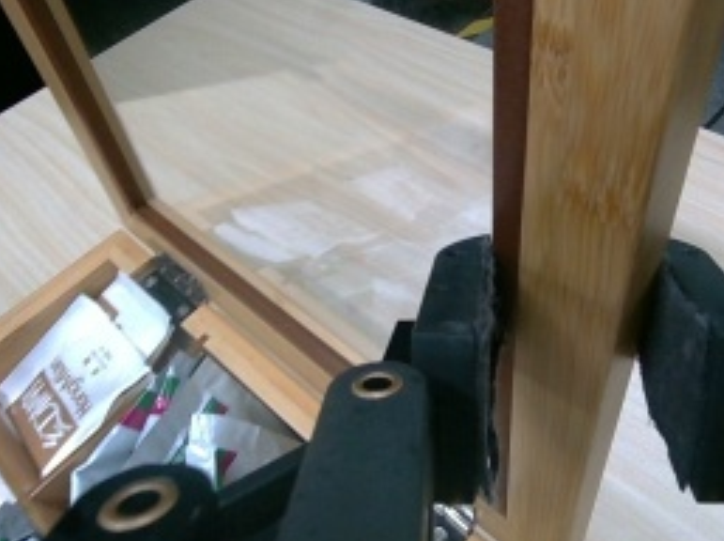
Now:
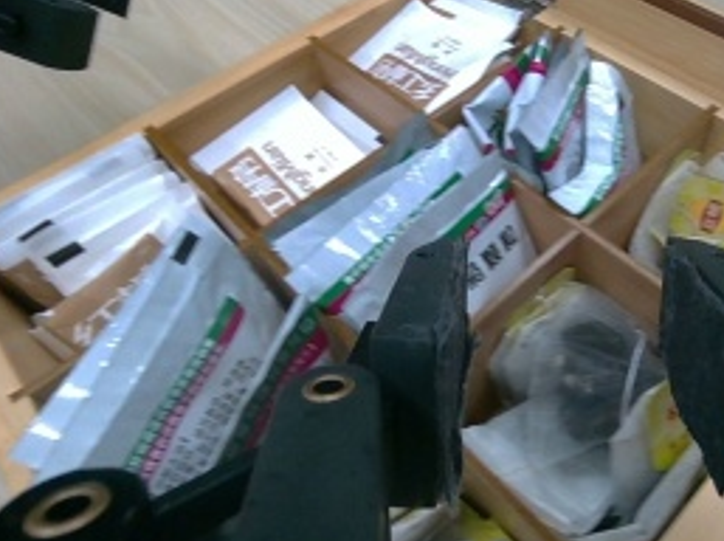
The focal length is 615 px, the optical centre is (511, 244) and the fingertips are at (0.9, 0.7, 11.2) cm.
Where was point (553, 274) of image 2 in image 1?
out of view
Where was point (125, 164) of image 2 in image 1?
out of view
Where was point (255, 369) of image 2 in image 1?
out of view
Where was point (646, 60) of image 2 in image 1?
[271, 377]
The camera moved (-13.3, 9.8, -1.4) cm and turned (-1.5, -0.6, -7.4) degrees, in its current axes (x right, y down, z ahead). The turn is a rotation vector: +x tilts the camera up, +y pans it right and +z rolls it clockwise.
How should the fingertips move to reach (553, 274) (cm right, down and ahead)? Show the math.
Same point in image 1: out of view, so can't triangulate
Depth ≈ 18.1 cm
Right of the camera = (x − centre x) × depth ÷ focal length = (553 − 511) × 18.1 ÷ 615 = 1.2 cm
Down from the camera = (y − centre y) × depth ÷ focal length = (274 − 244) × 18.1 ÷ 615 = 0.9 cm
Offset = (right, down, depth) − fingertips = (1.2, 0.9, 18.1) − (0.9, 0.7, 11.2) = (0.3, 0.2, 6.9) cm
Would closing now pinch that exact spot? no
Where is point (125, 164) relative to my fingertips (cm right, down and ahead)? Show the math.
Same point in image 1: out of view, so can't triangulate
Depth ≈ 20.7 cm
Right of the camera = (x − centre x) × depth ÷ focal length = (125 − 511) × 20.7 ÷ 615 = -13.0 cm
Down from the camera = (y − centre y) × depth ÷ focal length = (164 − 244) × 20.7 ÷ 615 = -2.7 cm
Offset = (right, down, depth) − fingertips = (-13.0, -2.7, 20.7) − (0.9, 0.7, 11.2) = (-13.9, -3.4, 9.5) cm
Would closing now pinch that exact spot? no
